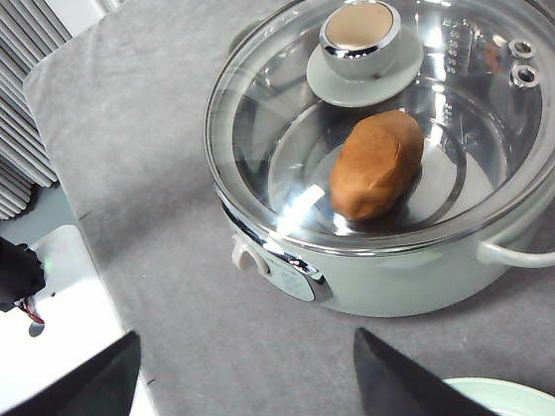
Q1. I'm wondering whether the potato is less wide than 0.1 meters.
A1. yes

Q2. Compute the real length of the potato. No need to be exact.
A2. It measures roughly 0.09 meters.

